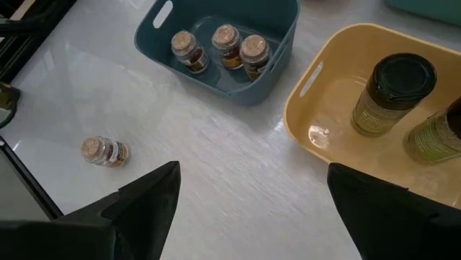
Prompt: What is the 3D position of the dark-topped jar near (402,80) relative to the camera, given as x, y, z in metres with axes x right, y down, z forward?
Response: (0.135, -0.040, 0.184)

